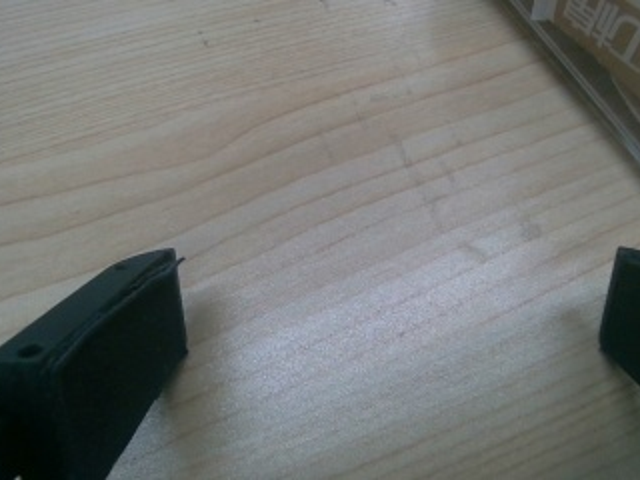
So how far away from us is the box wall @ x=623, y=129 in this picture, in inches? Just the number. 4.9
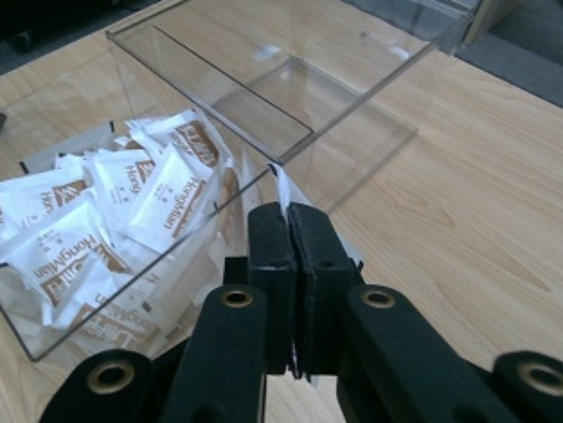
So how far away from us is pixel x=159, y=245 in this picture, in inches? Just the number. 8.7
